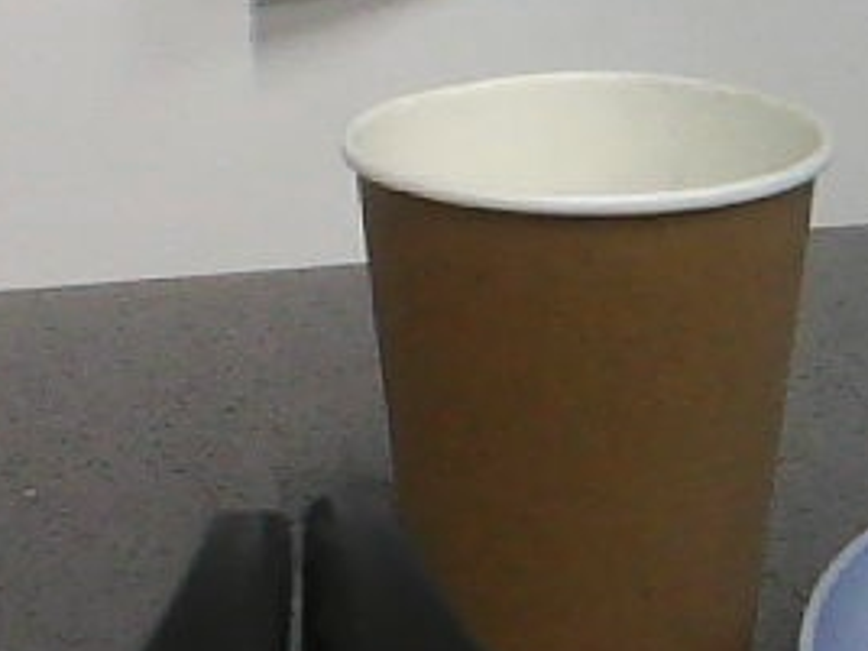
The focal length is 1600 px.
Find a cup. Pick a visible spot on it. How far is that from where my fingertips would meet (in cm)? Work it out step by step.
Where the fingertips would meet: at (296, 610), depth ≈ 12.0 cm
Cup: at (584, 234), depth ≈ 25.0 cm
Ahead = object depth - fingertip depth = 25.0 - 12.0 = 13.0 cm
Right of the fingertips ≈ 4.5 cm
Down from the fingertips ≈ -2.6 cm
Total distance = √(ahead² + right² + down²) = √(13.0² + 4.5² + (-2.6)²) = 14.0 cm
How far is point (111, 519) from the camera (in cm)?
42.7
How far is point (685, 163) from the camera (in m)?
0.32
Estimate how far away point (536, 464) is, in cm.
27.0
